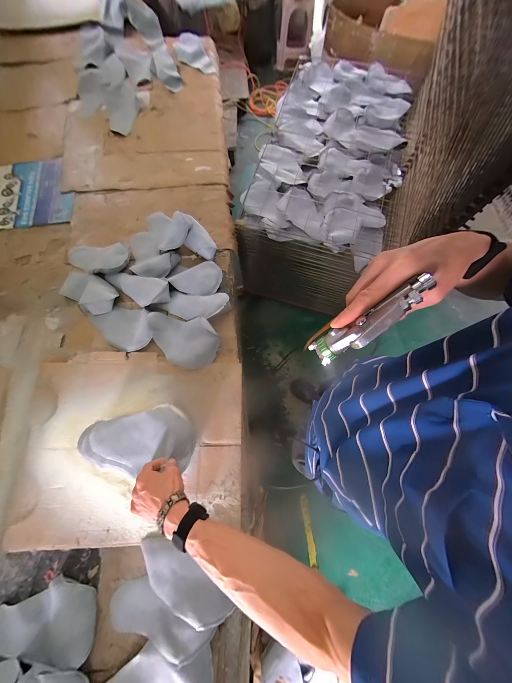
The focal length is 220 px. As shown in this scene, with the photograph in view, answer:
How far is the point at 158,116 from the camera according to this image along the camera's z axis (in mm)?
1114

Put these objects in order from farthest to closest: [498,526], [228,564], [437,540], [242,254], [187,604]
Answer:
[242,254]
[187,604]
[228,564]
[437,540]
[498,526]

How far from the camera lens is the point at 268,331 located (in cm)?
159.3

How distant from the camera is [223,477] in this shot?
620mm

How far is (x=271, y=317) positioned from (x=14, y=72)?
2037mm

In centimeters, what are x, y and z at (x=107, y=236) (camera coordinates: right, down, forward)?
(-64.9, -45.9, 94.3)

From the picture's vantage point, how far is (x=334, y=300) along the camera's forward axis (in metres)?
1.296

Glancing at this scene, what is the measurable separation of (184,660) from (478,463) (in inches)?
29.42

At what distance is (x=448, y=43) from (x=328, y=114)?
0.554 m

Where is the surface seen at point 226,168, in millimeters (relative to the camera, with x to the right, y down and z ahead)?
(-145, -868, 1084)

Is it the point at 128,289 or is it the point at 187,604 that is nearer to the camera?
the point at 187,604

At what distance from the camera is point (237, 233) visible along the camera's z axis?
99.0cm

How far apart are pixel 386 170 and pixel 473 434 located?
133.6 centimetres

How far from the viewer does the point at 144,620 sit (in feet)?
1.730

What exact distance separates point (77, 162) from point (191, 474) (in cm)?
147.1

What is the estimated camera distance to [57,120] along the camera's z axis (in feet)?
3.629

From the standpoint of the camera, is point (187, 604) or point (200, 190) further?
point (200, 190)

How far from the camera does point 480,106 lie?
1.472ft

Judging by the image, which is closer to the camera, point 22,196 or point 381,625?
point 381,625

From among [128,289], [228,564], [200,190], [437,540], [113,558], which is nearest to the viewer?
[437,540]

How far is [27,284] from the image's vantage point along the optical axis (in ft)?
2.789

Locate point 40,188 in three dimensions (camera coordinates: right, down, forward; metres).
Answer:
(-0.974, -0.691, 0.978)

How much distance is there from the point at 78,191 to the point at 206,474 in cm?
132.9
